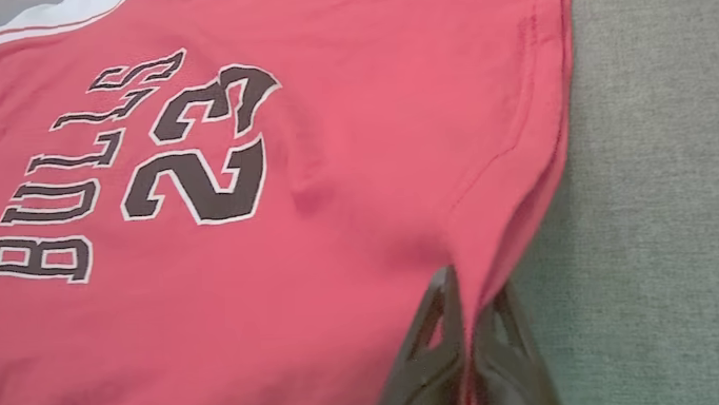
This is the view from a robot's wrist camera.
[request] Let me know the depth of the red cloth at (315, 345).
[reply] Roughly 17.5 centimetres.
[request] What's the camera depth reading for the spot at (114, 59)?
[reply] Depth: 36.2 centimetres.
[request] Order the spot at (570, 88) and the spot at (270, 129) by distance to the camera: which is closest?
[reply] The spot at (570, 88) is in front.
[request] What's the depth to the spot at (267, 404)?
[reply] Approximately 17.6 centimetres.
